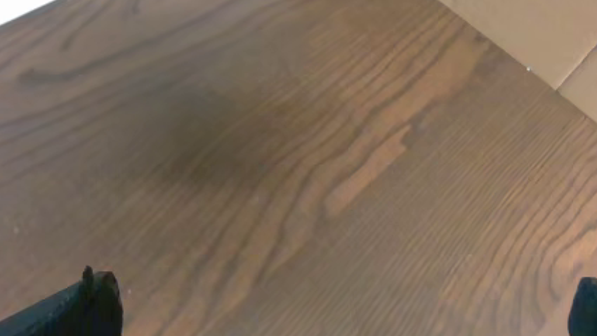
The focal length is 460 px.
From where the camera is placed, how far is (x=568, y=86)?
444 millimetres

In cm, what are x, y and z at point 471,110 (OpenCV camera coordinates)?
(17.4, -5.8, 44.1)

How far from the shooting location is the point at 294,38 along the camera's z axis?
46.8cm

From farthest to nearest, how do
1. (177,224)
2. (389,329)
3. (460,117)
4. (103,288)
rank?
(460,117), (177,224), (389,329), (103,288)

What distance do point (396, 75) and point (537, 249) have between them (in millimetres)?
211

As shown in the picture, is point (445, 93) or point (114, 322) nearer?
point (114, 322)

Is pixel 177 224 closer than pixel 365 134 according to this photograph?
Yes

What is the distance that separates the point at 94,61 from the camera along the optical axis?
0.44m

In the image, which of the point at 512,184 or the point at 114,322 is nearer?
the point at 114,322

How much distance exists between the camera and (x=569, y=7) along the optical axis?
39.0 cm

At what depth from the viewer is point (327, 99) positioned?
17.23 inches

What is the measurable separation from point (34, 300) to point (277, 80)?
0.862 feet

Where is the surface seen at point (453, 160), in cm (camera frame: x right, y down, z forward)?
(14.5, -0.7, 41.5)

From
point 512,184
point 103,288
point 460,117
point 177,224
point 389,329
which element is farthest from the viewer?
point 460,117

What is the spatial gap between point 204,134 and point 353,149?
0.13 metres

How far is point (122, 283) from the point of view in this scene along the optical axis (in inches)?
14.02

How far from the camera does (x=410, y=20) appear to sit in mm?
489

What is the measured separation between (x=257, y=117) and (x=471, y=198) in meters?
0.21

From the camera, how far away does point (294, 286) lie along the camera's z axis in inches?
14.14

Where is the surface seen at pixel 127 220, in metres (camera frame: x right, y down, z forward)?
(-0.134, 0.041, 0.377)

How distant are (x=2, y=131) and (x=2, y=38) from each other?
0.10 meters

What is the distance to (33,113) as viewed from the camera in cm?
41.6

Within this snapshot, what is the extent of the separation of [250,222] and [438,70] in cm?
24.9
